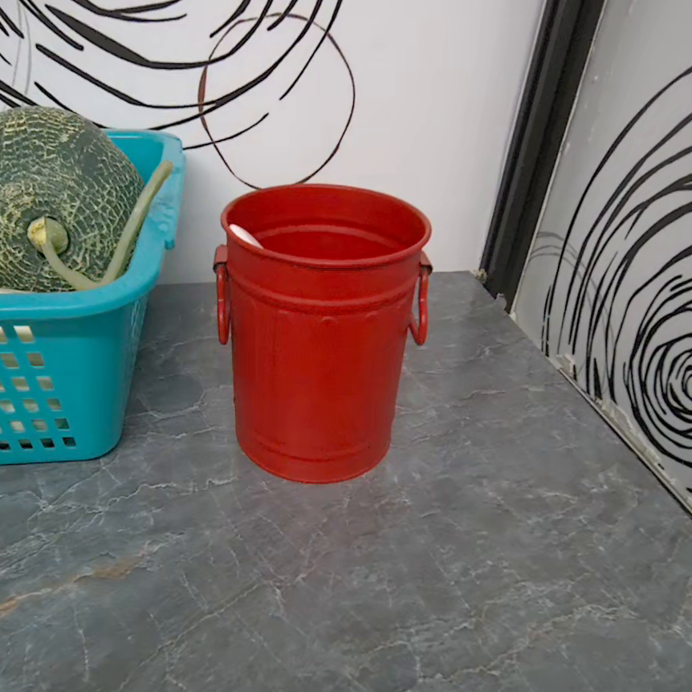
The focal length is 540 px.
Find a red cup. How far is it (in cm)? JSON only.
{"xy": [321, 339], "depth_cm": 23.7}
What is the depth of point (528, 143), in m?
0.441
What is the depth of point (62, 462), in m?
0.287
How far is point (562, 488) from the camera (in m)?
0.290
